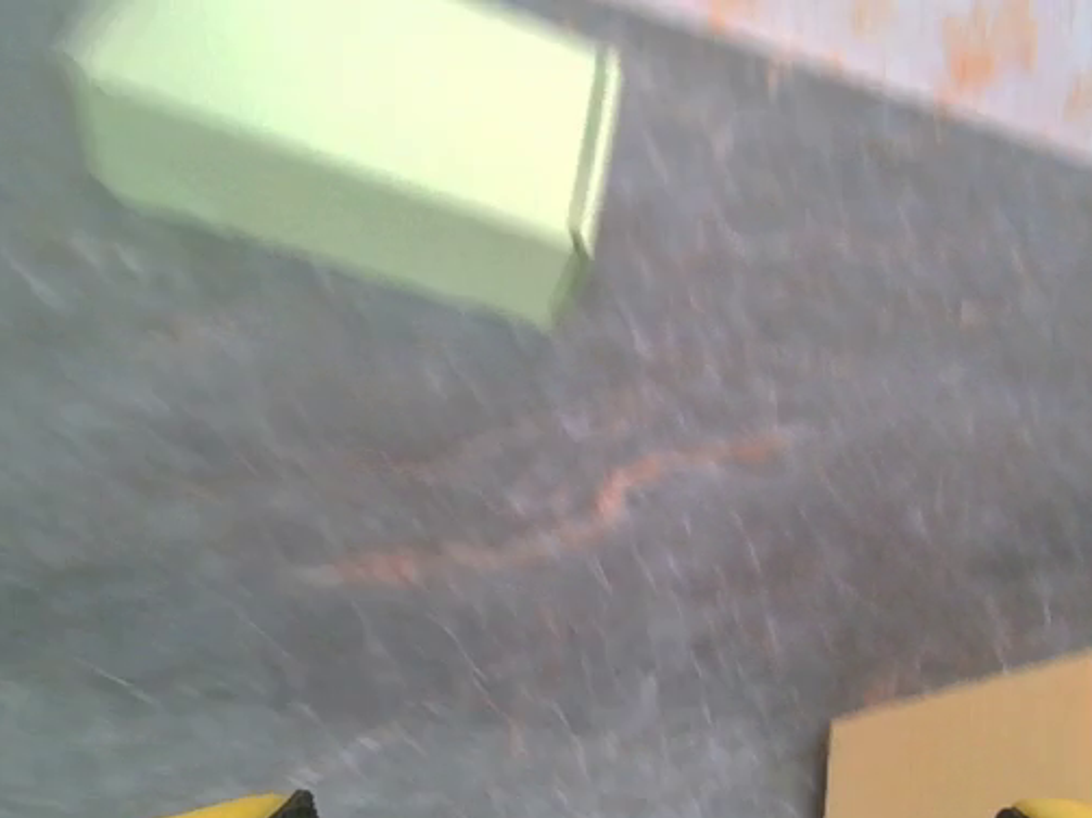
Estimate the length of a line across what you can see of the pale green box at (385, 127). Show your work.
Physical span ~ 18.9 cm
Endpoints: (70, 37), (602, 190)
Apparent span = sqrt((602 - 70)**2 + (190 - 37)**2) = 554 px
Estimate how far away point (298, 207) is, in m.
0.266
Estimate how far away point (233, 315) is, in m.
0.264
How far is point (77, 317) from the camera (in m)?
0.246
